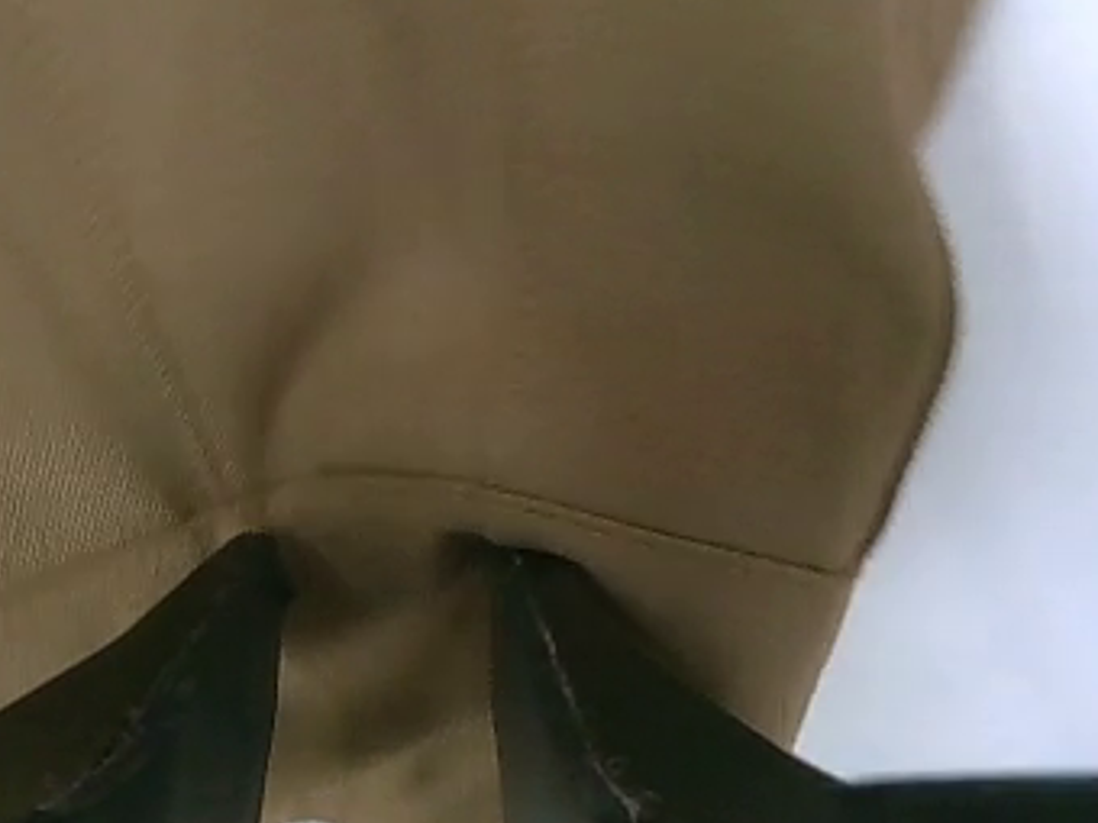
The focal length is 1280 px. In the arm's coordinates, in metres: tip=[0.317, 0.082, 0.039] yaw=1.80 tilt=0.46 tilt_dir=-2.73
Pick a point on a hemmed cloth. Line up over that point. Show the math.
Hemmed cloth: at (356, 95)
Going straight down, the gripper lands at: (386, 537)
Offset right in the image ~ -0.003 m
Offset up in the image ~ 0.051 m
Image right, in the arm's axes = (cos(yaw), sin(yaw)) = (cos(1.80), sin(1.80)) = (-0.227, 0.974)
Image up, in the arm's axes = (-sin(yaw), cos(yaw)) = (-0.974, -0.227)
Move = offset right * image right + offset up * image up = -0.003 * (-0.227, 0.974) + 0.051 * (-0.974, -0.227) = (-0.049, -0.014) m
New position = tip + move = (0.317, 0.082) + (-0.049, -0.014) = (0.268, 0.068) m
Length of the move = sqrt((-0.049)**2 + (-0.014)**2) = 0.051 m
Lined up before moving (within 0.02 m)? 0.051 >= 0.02, so no
